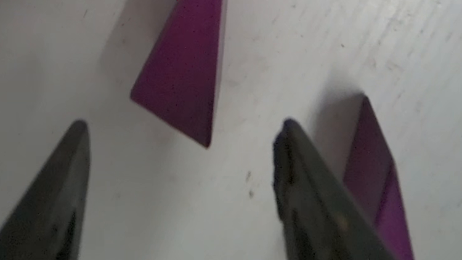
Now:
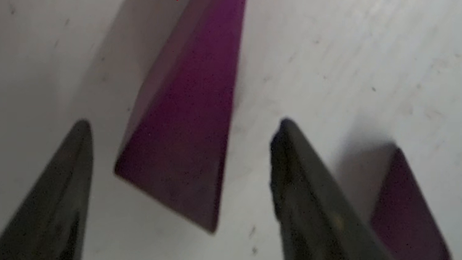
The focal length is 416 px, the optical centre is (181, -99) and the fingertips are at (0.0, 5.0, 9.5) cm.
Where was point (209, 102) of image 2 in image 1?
[200, 38]
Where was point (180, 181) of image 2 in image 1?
[179, 104]
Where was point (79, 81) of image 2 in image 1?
[103, 43]
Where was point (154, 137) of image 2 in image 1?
[159, 70]
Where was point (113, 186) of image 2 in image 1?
[128, 108]
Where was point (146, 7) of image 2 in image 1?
out of view
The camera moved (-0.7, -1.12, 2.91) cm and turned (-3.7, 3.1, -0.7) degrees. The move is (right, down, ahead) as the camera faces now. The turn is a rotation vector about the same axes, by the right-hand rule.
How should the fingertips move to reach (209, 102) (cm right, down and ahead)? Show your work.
In image 1: (200, 38)
Lens distortion: small
Without the rotation = (200, 38) rotated by (3.7, -3.1, 0.7) degrees = (176, 9)
Disparity in y = 9 - 102 = -93 px
Pixels from centre = 9 - (-99) = 108 px
Depth = (focal length * move down - pixels from centre * move ahead) / disparity = (416 * (-1.12) - 108 * 2.91) / (-93) = (-465.92 - 314.28) / (-93) = -780.2 / (-93) = 8.4 cm
Right of the camera ~ 0.6 cm
Down from the camera ~ 3.8 cm
From the fingertips = (right, down, depth) - fingertips = (0.6, 3.8, 8.4) - (0.0, 5.0, 9.5) = (0.6, -1.2, -1.1) cm
Would closing now pinch that exact spot? maybe
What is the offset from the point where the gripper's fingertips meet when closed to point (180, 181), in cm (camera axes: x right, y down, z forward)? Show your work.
In image 1: (179, 104)
Lens distortion: small
Without the rotation = (179, 104) rotated by (3.7, -3.1, 0.7) degrees = (155, 72)
Disparity in y = 72 - 181 = -109 px
Pixels from centre = 72 - (-99) = 171 px
Depth = (focal length * move down - pixels from centre * move ahead) / disparity = (416 * (-1.12) - 171 * 2.91) / (-109) = (-465.92 - 497.61) / (-109) = -963.53 / (-109) = 8.8 cm
Right of the camera ~ 0.0 cm
Down from the camera ~ 5.6 cm
From the fingertips = (right, down, depth) - fingertips = (0.0, 5.6, 8.8) - (0.0, 5.0, 9.5) = (0.0, 0.6, -0.7) cm
Would closing now pinch that exact spot? yes
